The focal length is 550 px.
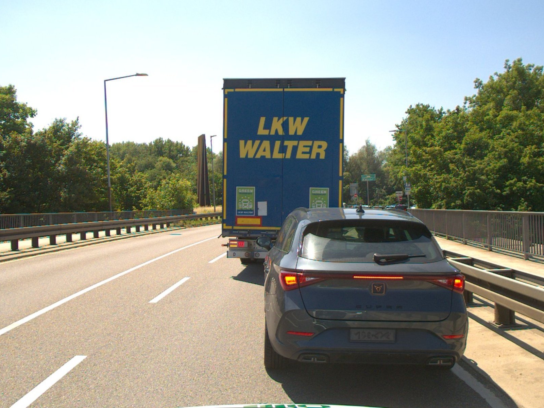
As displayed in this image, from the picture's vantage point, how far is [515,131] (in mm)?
49284

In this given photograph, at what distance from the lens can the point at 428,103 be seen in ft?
232

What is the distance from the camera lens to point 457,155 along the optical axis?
43.7 meters

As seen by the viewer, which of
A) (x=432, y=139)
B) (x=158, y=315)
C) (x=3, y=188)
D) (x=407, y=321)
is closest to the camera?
(x=407, y=321)

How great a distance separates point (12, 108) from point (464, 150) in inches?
1421

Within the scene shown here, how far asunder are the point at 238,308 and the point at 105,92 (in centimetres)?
2707

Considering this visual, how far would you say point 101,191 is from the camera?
34.1 meters

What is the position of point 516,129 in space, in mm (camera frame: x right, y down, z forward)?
(21591, -6305, 49122)

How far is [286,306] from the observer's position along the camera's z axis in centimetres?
435

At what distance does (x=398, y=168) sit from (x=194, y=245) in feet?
141

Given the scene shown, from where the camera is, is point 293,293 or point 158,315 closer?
point 293,293

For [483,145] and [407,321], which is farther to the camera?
[483,145]

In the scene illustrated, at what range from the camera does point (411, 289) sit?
13.8 feet

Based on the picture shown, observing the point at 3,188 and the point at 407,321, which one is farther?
the point at 3,188

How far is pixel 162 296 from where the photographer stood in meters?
8.98

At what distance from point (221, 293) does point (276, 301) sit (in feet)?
15.6

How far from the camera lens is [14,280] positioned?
426 inches

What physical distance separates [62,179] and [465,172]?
29.9m

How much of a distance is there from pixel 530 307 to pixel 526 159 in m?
41.9

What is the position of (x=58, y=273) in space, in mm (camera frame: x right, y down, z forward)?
(-4674, 1445, 11897)

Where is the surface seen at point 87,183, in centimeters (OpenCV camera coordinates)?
(-1082, -112, 3186)

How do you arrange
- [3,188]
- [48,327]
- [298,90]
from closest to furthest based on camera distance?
[48,327] < [298,90] < [3,188]

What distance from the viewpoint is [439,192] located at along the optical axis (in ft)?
160
